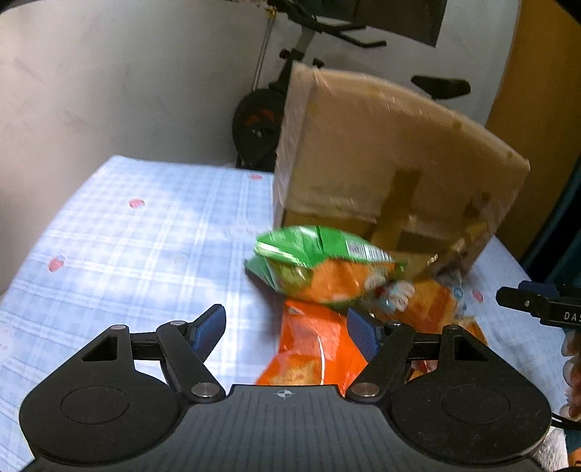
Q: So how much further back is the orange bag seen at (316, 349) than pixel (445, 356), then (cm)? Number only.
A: 11.4
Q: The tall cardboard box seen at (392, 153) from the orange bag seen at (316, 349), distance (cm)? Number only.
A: 16.8
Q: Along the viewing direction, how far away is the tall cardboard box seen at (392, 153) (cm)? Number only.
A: 21.2
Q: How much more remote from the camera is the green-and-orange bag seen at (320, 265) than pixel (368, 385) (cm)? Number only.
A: 12.7
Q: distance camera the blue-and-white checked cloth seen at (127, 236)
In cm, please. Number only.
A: 31.3
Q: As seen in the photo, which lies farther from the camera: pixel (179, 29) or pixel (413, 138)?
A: pixel (179, 29)
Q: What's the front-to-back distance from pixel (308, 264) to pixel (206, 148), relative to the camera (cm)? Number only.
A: 112.9
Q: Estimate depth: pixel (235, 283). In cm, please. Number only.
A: 29.1
